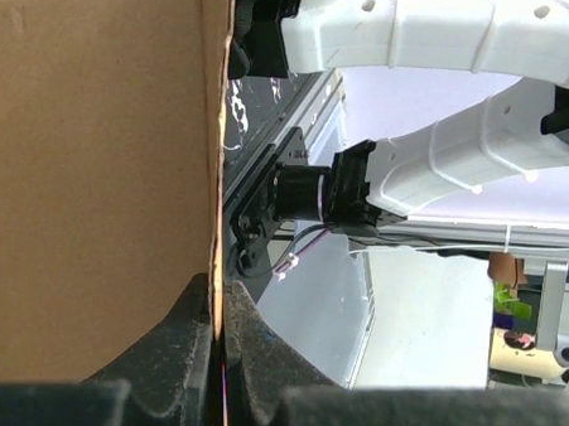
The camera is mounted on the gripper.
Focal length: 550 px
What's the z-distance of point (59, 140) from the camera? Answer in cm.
16.3 cm

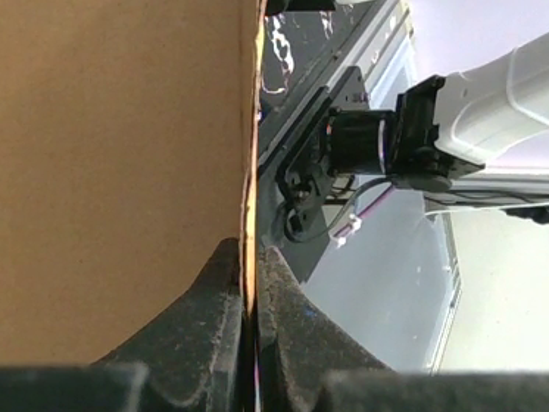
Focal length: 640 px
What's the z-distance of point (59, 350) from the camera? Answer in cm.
20.7 cm

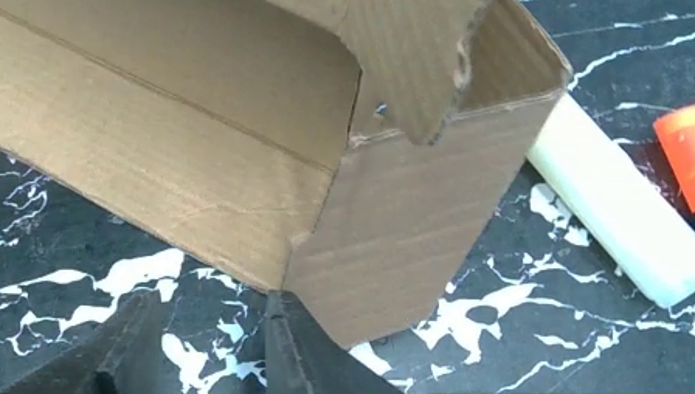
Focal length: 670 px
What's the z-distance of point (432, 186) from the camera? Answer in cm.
15.2 cm

